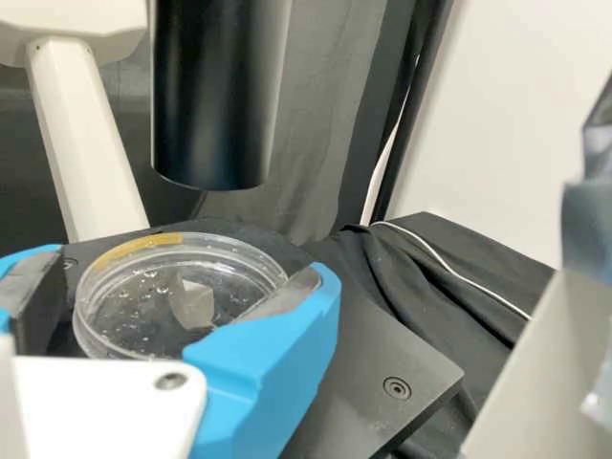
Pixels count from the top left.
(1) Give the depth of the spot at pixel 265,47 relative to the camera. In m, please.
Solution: 0.133 metres.
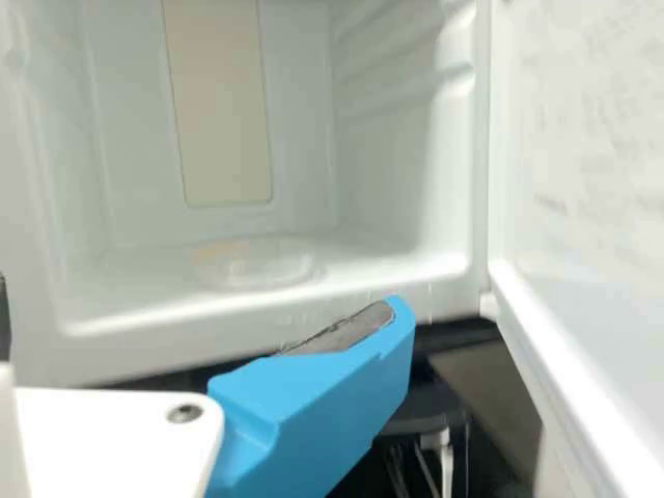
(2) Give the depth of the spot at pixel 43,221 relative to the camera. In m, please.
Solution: 0.257 metres.
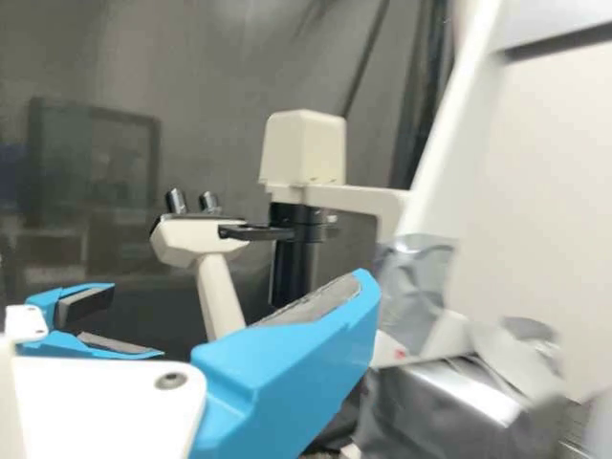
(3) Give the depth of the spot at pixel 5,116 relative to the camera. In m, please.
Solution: 0.565 metres.
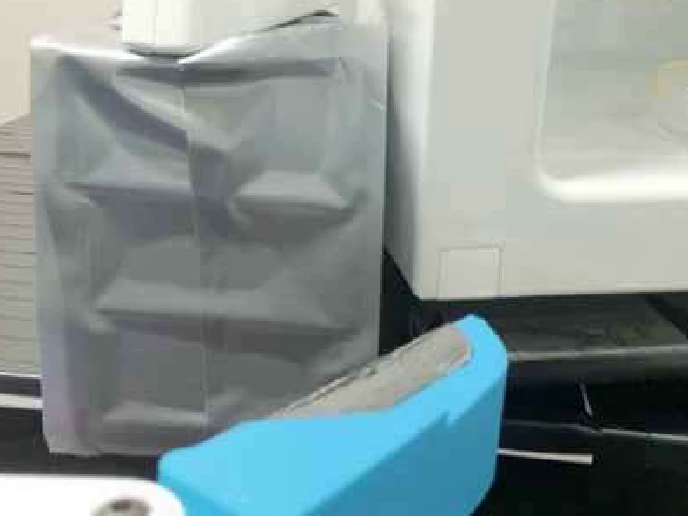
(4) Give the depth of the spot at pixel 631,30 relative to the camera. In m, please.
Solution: 0.470 metres.
